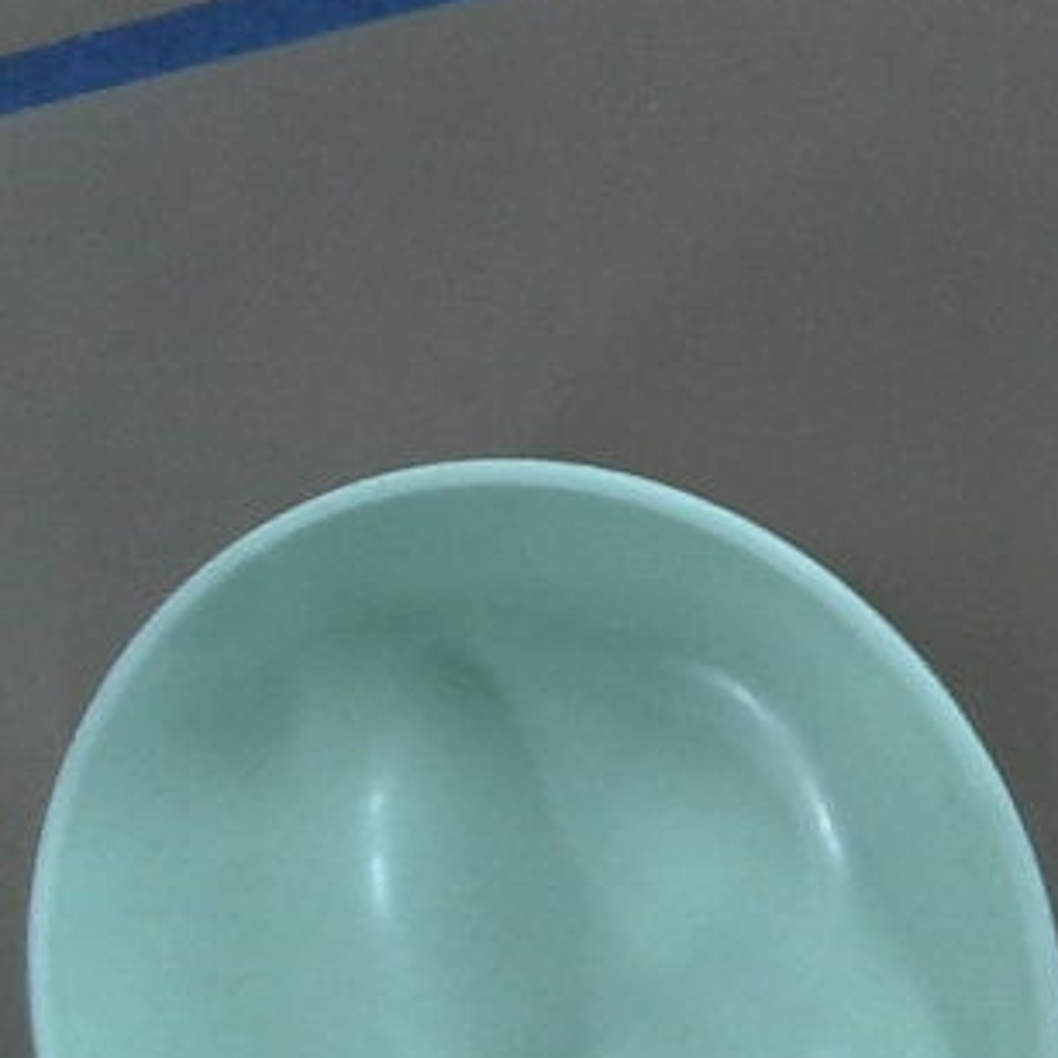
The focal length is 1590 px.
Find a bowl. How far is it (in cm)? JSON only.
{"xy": [532, 873], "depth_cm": 24.4}
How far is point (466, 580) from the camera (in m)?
0.230
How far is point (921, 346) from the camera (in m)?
0.241
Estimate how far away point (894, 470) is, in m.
0.242
